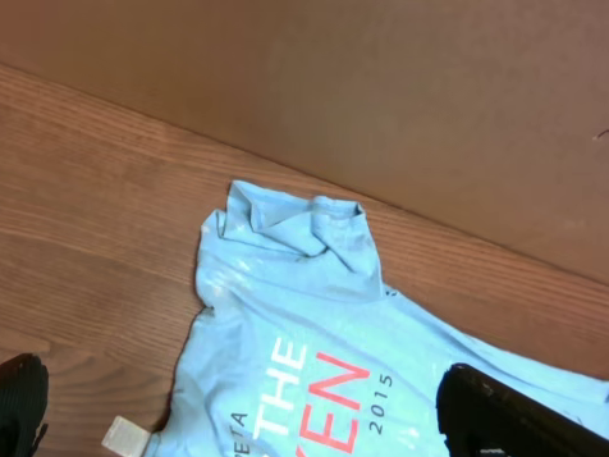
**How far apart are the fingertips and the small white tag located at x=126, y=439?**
About 0.323 meters

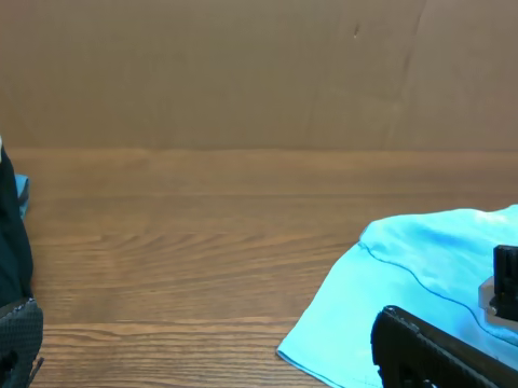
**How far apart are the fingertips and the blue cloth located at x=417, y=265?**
About 0.336 meters

